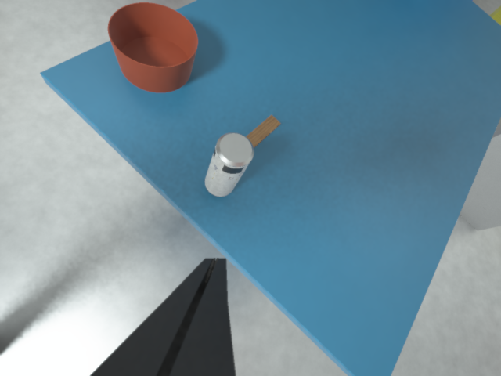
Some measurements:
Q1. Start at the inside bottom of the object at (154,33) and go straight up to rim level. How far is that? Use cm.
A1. 6.6

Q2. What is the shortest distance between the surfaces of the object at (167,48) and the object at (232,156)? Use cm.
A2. 17.5

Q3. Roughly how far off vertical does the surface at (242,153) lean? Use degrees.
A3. 90

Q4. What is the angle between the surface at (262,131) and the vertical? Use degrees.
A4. 90

